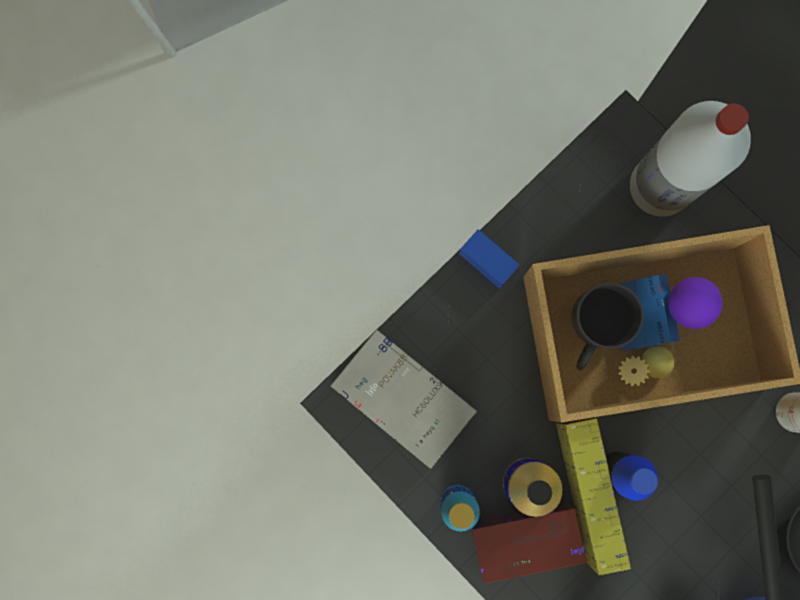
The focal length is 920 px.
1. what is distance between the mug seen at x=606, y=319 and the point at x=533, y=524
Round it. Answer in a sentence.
It's about 1 ft.
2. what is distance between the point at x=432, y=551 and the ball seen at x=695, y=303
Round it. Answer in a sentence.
It's about 3 ft.
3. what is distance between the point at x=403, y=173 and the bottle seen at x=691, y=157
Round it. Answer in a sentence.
It's about 3 ft.
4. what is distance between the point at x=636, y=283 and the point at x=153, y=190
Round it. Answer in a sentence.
It's about 4 ft.
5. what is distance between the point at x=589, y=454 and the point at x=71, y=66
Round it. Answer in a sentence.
It's about 5 ft.
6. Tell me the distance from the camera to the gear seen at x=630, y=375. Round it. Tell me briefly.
Somewhere near 4 ft.
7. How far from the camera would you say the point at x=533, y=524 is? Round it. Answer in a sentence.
I'd estimate 4 ft.
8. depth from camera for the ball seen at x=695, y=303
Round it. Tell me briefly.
Close to 4 ft.
